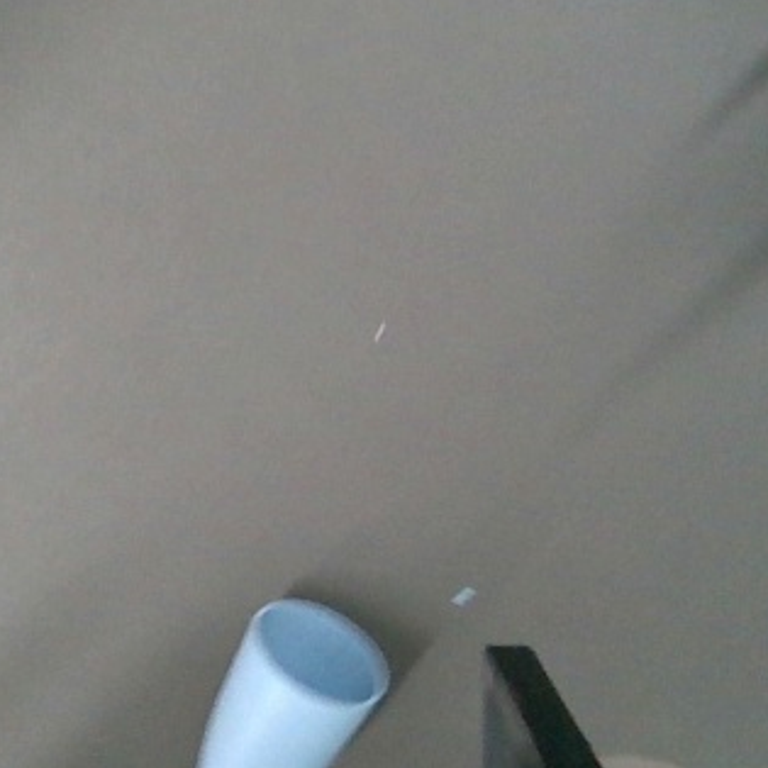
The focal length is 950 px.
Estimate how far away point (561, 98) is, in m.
0.471
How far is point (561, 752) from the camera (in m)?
0.117
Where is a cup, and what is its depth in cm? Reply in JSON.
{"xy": [305, 679], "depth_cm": 51.3}
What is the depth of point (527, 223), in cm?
48.6
